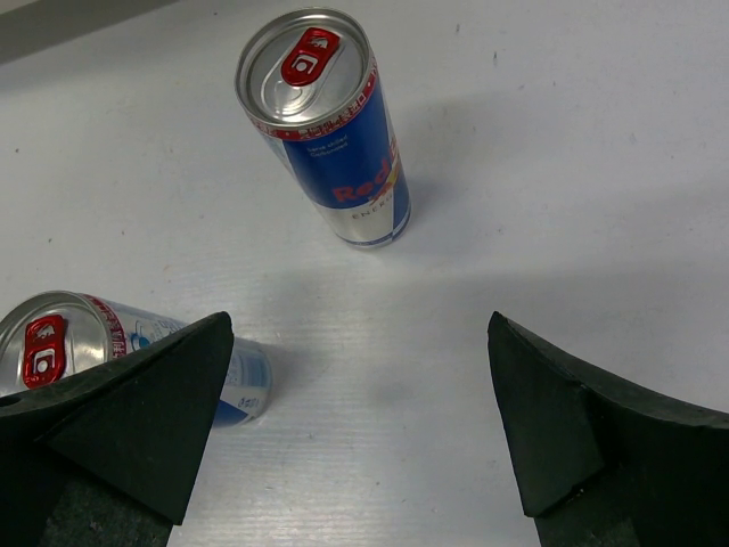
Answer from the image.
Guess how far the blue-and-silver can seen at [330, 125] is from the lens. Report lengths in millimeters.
It's 158 mm away.
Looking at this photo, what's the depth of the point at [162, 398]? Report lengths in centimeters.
Somewhere near 10.3 cm.
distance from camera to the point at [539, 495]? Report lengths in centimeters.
Close to 10.2 cm.
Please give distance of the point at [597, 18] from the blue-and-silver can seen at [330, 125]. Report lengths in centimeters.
Around 24.2 cm, point to point.
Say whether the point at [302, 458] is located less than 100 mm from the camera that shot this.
no
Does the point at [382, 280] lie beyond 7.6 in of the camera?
yes
